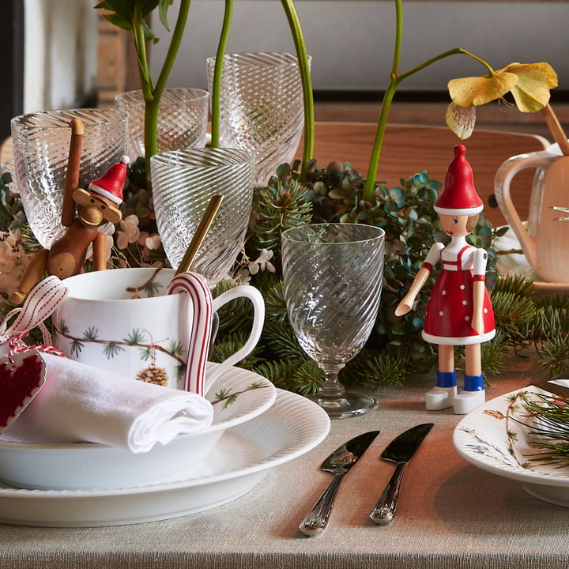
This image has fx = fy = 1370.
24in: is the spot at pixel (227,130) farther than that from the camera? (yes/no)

Yes.

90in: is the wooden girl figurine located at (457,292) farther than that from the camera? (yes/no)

No.

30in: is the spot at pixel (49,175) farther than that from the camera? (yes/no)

Yes.

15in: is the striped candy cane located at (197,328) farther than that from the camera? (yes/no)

Yes.

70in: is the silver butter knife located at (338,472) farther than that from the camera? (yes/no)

No.

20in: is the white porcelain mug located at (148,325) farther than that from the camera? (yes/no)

Yes.

